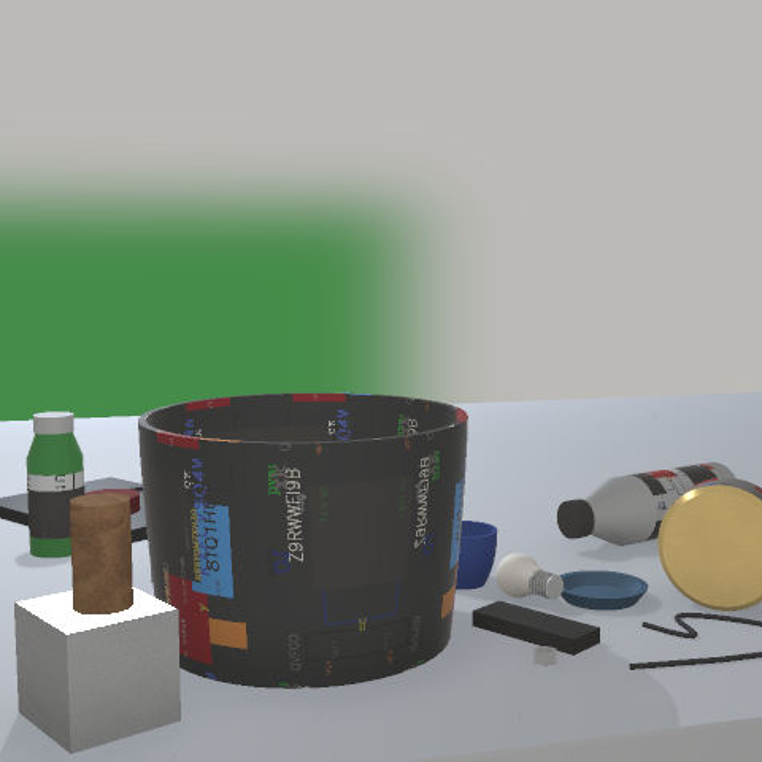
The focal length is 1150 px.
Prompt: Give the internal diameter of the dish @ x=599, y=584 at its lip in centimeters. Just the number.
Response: 5.5

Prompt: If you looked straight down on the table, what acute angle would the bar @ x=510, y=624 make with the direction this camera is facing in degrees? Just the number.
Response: 46

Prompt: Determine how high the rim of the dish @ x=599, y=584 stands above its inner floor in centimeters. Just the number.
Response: 0.8

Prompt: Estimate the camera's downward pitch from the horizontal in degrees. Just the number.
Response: 7

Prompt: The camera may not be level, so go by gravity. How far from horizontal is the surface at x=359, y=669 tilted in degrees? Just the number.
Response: 84

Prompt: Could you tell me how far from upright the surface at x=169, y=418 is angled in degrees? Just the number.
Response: 2

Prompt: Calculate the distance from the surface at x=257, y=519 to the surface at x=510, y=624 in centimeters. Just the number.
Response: 18.9

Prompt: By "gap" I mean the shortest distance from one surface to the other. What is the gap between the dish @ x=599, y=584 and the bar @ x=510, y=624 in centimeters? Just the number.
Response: 4.1

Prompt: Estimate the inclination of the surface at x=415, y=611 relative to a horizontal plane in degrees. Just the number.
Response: 85

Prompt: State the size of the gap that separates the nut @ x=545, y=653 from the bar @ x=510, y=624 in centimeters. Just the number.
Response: 1.2

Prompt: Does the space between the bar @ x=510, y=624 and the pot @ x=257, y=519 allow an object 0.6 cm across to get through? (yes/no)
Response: yes

